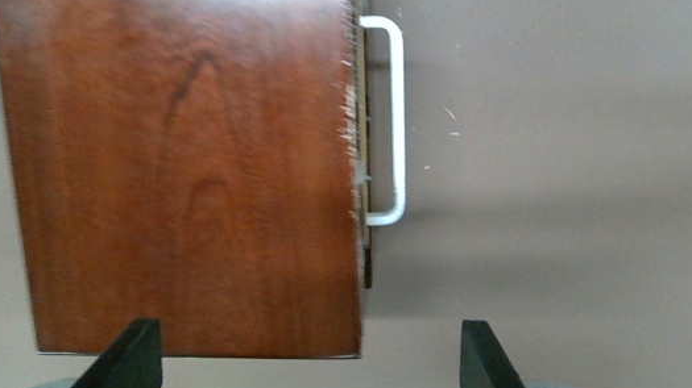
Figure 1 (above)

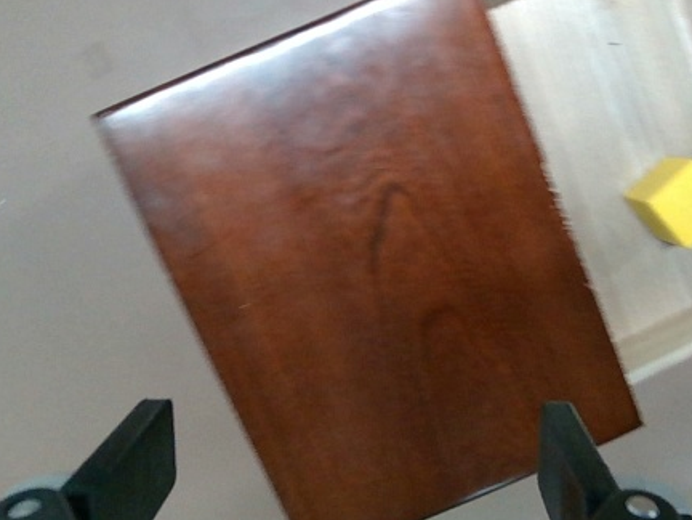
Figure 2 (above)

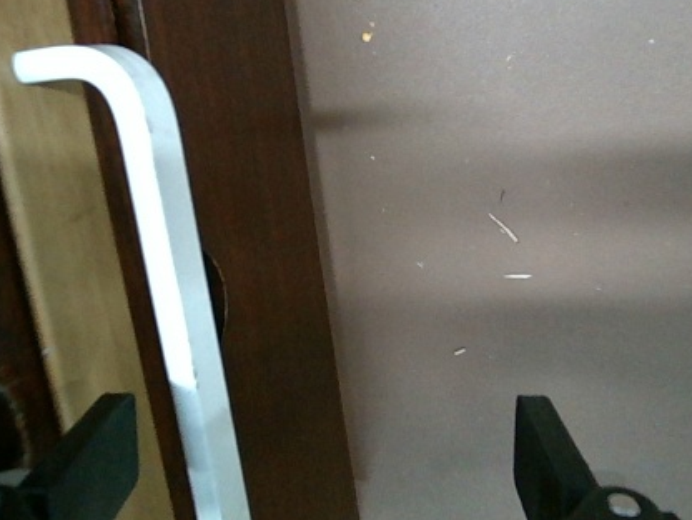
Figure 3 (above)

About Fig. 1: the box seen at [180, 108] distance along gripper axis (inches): 7.9
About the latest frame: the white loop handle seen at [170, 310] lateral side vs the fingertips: left
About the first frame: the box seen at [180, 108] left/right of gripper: left
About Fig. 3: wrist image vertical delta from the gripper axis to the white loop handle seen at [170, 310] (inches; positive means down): -1.2
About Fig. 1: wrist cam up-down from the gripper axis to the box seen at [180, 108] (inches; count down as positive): -2.6
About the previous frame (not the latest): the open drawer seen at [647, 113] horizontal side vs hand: right
